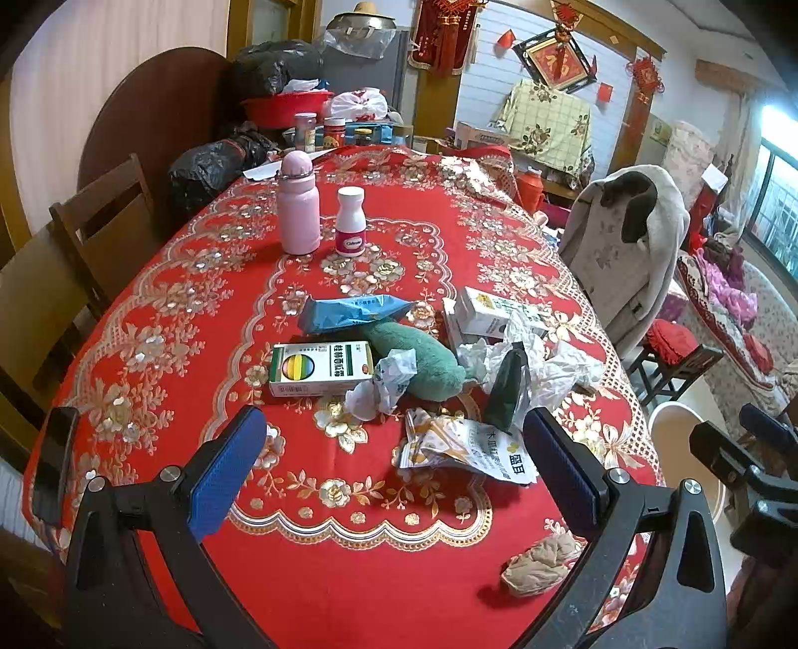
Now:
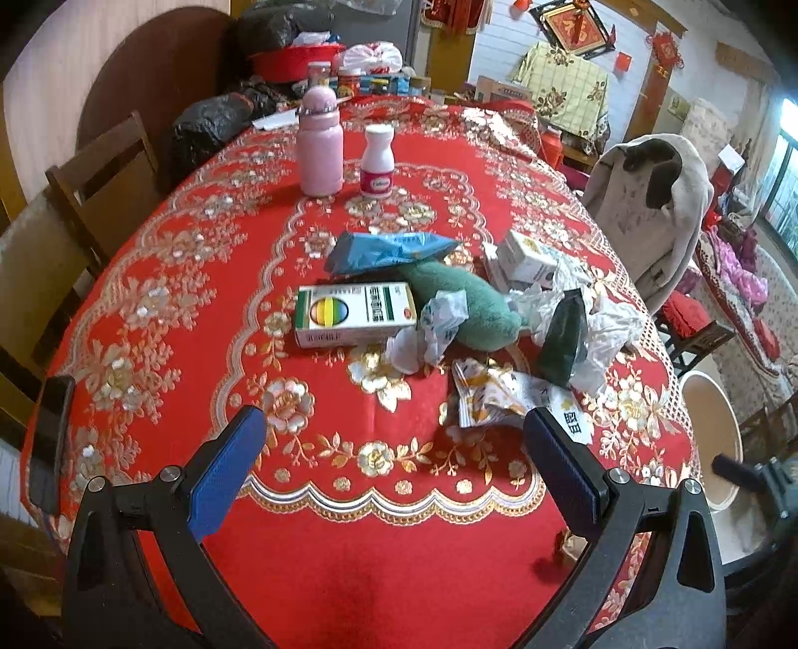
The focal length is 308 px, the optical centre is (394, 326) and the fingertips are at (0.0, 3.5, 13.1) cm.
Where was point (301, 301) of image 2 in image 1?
[275, 357]
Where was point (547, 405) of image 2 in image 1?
[494, 447]
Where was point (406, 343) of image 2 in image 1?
[364, 395]
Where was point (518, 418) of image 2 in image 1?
[456, 460]
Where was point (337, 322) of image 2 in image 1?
[305, 377]
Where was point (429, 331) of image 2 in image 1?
[380, 386]
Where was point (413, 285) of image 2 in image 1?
[372, 343]
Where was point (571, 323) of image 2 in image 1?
[511, 376]
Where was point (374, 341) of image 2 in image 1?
[337, 393]
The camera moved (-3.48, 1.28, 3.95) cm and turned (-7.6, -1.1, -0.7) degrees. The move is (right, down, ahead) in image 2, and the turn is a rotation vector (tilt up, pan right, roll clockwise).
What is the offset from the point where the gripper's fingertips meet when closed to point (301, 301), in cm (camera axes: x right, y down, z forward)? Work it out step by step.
Match in image 1: (275, 357)
Lens distortion: too large to triangulate
Depth ≈ 26.4 cm
Right of the camera ≈ -8.3 cm
Down from the camera ≈ -2.2 cm
Offset = (right, down, depth) - fingertips = (-8.3, -2.2, 26.4) - (0.0, 3.5, 13.1) = (-8.3, -5.7, 13.3) cm
Is that point where the fingertips would close? no
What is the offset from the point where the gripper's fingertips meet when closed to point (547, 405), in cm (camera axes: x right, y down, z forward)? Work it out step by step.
Match in image 1: (494, 447)
Lens distortion: too large to triangulate
Depth ≈ 23.9 cm
Right of the camera ≈ 13.3 cm
Down from the camera ≈ 6.9 cm
Offset = (right, down, depth) - fingertips = (13.3, 6.9, 23.9) - (0.0, 3.5, 13.1) = (13.3, 3.4, 10.8) cm
Is that point where the fingertips would close? no
